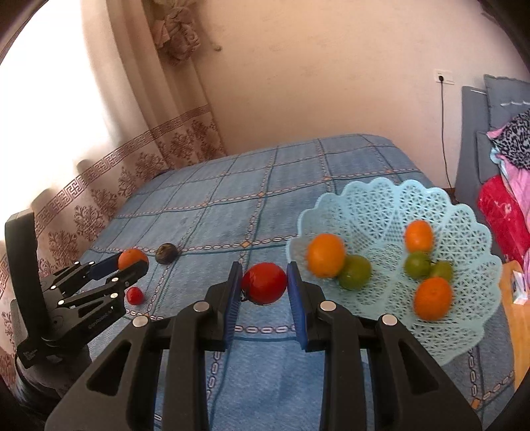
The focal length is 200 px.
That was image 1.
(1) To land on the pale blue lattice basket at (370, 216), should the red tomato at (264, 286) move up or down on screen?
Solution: up
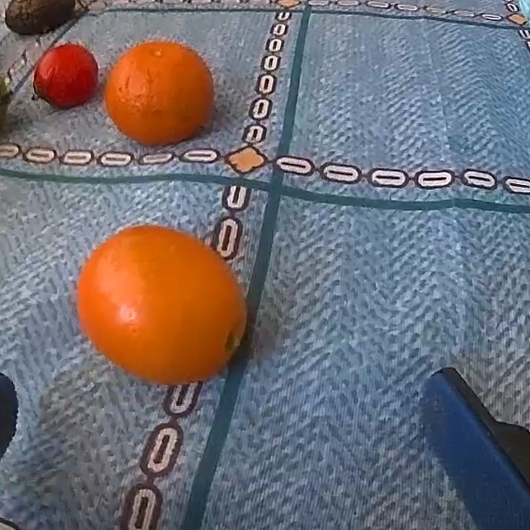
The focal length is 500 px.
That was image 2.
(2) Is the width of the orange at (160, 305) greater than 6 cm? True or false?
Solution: false
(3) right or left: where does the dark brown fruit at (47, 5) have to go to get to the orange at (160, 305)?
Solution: right
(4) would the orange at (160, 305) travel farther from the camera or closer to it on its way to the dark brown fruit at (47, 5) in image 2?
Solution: farther
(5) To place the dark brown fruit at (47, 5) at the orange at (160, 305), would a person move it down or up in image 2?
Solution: down
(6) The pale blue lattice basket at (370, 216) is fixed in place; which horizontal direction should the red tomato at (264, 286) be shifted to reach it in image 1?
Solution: right
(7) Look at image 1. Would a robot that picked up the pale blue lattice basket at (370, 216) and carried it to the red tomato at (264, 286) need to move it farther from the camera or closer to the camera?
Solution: closer
